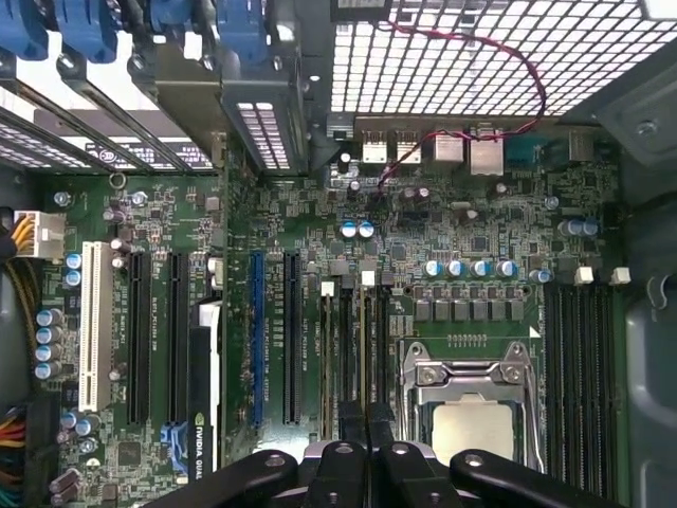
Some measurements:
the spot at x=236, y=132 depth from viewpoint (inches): 6
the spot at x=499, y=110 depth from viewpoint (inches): 8
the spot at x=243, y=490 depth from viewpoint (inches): 4
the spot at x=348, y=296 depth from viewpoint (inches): 9
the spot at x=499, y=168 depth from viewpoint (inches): 8
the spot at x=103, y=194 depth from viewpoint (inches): 9
